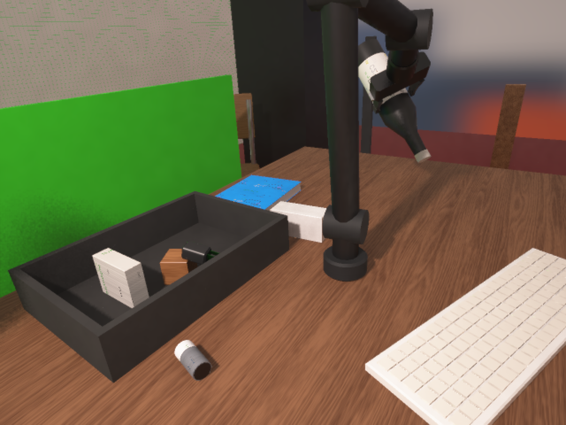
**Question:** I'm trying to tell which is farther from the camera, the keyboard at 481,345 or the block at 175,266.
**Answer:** the block

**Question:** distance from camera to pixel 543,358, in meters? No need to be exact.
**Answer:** approximately 0.45 metres

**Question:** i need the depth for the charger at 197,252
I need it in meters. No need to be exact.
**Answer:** approximately 0.61 metres

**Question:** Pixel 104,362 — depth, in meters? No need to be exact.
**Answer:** approximately 0.45 metres

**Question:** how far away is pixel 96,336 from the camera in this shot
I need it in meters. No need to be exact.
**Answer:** approximately 0.43 metres

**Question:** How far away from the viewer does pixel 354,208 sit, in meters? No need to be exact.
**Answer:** approximately 0.59 metres

